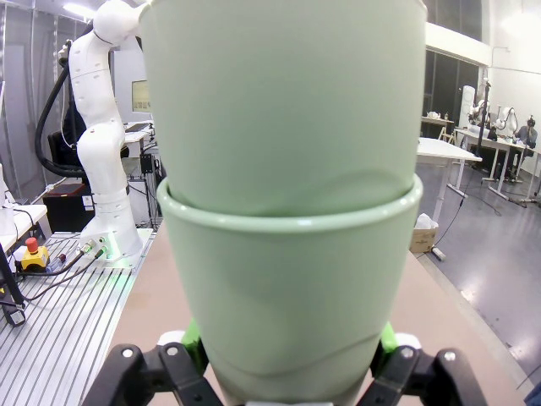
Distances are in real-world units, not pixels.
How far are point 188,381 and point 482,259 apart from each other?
2840 mm

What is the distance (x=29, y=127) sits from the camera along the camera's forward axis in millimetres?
3088

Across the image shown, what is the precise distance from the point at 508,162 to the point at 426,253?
356.1cm

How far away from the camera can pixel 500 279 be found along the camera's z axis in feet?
6.192

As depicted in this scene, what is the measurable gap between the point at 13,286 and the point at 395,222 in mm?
708

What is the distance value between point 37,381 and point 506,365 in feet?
6.678

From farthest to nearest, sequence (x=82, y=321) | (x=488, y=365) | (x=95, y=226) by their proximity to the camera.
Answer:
1. (x=95, y=226)
2. (x=82, y=321)
3. (x=488, y=365)

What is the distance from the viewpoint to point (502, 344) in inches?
51.63

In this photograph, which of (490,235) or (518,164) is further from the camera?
(518,164)

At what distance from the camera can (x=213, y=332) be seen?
8.1cm

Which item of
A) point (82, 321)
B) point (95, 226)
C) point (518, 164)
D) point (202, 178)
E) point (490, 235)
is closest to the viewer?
point (202, 178)

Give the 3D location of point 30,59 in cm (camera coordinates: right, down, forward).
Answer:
(-323.0, -205.7, 275.1)

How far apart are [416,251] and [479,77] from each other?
5.879 metres

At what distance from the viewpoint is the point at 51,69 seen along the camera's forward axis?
10.882ft

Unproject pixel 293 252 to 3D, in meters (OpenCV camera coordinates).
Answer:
(0.005, 0.008, 0.061)

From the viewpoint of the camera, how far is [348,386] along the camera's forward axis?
0.296 feet

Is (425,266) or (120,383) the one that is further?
(425,266)

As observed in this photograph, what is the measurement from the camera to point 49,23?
2903 mm

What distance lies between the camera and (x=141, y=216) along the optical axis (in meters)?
2.518

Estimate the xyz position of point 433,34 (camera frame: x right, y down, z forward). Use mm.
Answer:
(3480, -3794, 4973)

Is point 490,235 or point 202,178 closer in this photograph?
point 202,178

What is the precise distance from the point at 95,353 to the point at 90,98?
0.618 m

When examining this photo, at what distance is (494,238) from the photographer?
248.3 centimetres
